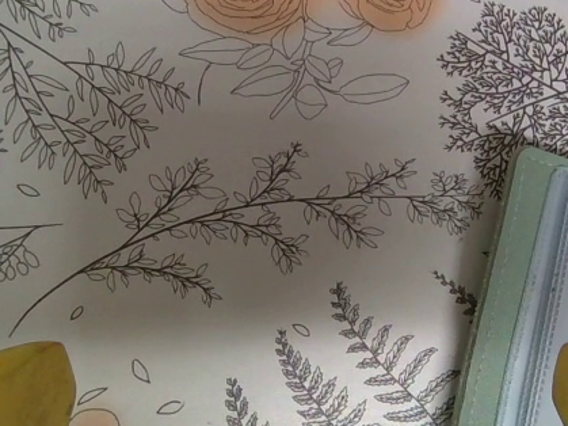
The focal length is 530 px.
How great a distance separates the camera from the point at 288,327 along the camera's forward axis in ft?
0.48

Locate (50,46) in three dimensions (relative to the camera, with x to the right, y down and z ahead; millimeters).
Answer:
(-62, -44, 141)

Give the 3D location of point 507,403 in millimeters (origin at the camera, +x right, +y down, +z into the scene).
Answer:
(60, 51, 142)

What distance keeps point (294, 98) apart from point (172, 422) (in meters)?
0.09

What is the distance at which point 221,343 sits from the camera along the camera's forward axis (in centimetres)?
14.5

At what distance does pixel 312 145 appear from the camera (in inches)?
5.77

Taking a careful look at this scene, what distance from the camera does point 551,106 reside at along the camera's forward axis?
0.501 ft

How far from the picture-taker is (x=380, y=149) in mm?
148

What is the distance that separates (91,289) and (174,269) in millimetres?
21

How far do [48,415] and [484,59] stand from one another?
0.456ft

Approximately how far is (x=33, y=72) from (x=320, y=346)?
106mm

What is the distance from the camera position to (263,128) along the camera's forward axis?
14.6 centimetres

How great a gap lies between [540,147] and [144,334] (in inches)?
4.91

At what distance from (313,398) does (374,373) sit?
0.059 feet

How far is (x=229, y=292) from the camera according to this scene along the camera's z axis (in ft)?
0.48

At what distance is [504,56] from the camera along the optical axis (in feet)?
0.50

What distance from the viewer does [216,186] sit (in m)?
0.14

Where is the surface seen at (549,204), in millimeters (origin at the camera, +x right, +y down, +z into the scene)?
(73, -2, 141)
